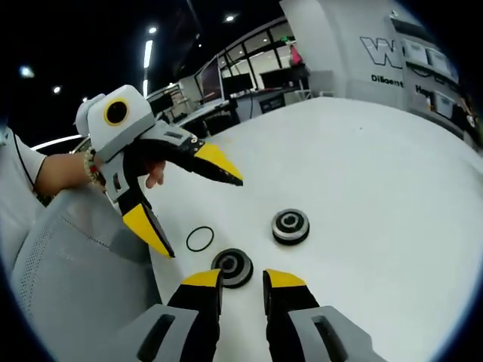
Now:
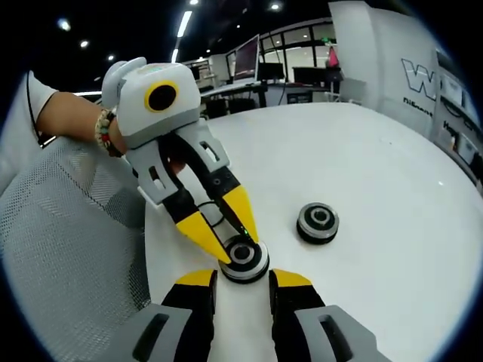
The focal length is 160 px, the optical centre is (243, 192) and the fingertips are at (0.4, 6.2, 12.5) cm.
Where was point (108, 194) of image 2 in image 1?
[109, 234]
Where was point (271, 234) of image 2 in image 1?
[250, 244]
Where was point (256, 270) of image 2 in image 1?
[241, 276]
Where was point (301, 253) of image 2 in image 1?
[279, 255]
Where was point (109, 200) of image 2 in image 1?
[112, 240]
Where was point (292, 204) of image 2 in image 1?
[267, 214]
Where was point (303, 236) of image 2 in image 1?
[279, 240]
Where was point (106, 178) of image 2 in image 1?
[104, 220]
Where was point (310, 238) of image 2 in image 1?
[285, 241]
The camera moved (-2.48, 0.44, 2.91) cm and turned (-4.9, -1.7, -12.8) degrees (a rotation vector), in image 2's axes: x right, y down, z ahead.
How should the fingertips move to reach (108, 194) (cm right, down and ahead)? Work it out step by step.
Same point in image 1: (109, 234)
Lens distortion: too large to triangulate
Estimated depth ≈ 17.9 cm
Right of the camera ≈ -20.6 cm
Down from the camera ≈ 0.3 cm
From the fingertips = (right, down, depth) - fingertips = (-20.6, 0.3, 17.9) - (0.4, 6.2, 12.5) = (-21.0, -5.9, 5.4) cm
Between the fingers? no
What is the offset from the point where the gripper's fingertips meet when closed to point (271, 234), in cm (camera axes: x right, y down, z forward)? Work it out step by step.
Same point in image 1: (250, 244)
Lens distortion: small
Without the rotation = (250, 244) rotated by (4.9, 1.7, 12.8) degrees = (245, 230)
Disparity in x = 245 - 271 = -26 px
Pixels from centre = 245 - 243 = 2 px
Depth = (focal length · move right - pixels from centre · move ahead) / disparity = (160 · (-2.48) - 2 · 2.91) / (-26) = (-396.8 - 5.82) / (-26) = -402.62 / (-26) = 15.5 cm
Right of the camera ≈ 2.8 cm
Down from the camera ≈ 4.3 cm
From the fingertips = (right, down, depth) - fingertips = (2.8, 4.3, 15.5) - (0.4, 6.2, 12.5) = (2.4, -1.9, 3.0) cm
Between the fingers? no
